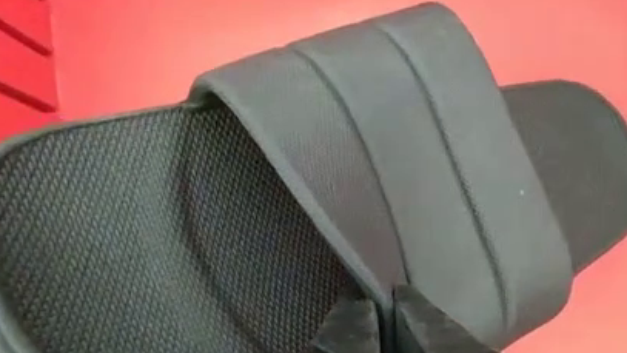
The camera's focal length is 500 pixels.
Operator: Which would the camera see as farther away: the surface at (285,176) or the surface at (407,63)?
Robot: The farther one is the surface at (407,63).
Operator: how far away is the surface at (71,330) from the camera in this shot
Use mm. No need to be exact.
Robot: Approximately 105 mm.
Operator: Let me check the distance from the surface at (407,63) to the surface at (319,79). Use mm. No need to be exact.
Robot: They're about 25 mm apart.
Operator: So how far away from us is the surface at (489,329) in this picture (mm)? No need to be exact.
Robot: About 121 mm from the camera.
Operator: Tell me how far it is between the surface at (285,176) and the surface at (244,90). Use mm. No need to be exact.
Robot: 22 mm or so.
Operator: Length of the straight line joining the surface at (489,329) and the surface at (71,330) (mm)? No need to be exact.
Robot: The distance is about 97 mm.
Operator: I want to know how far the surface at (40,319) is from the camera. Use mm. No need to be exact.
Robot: Close to 103 mm.
